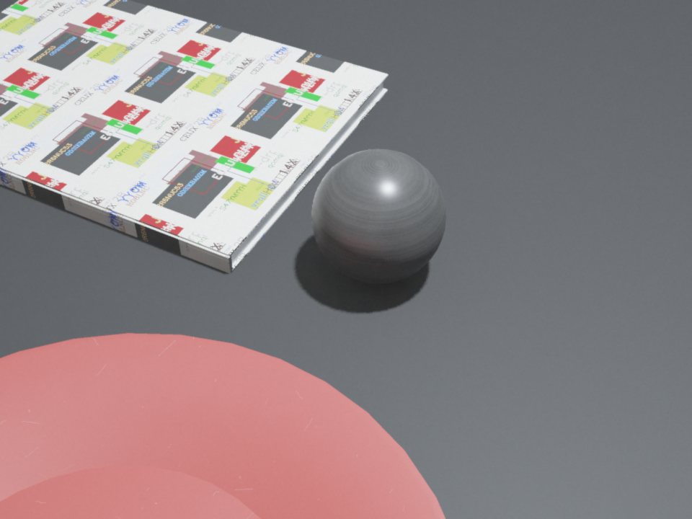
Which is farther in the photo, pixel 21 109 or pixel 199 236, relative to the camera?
pixel 21 109

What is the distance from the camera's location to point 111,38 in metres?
0.531

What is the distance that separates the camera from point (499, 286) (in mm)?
406

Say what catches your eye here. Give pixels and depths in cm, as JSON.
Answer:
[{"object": "ball", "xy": [378, 216], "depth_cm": 36.8}]

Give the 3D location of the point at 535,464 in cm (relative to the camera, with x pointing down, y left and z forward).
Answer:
(7.5, -6.9, 34.2)

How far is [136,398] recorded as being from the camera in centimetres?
34.9

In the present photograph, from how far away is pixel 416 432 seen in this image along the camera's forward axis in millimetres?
352

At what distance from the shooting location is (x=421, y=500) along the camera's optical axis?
12.25 inches

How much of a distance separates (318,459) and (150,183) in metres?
0.174

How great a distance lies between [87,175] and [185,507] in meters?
0.185

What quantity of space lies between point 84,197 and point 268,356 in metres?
0.136

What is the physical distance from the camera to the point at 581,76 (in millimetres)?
521

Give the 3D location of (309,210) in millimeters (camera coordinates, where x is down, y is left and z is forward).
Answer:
(-23, 17, 442)

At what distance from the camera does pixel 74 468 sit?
0.336 m

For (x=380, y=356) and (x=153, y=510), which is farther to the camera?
(x=380, y=356)

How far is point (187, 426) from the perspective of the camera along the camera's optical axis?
1.125ft

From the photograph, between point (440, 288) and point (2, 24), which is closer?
point (440, 288)

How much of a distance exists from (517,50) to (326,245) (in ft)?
0.727
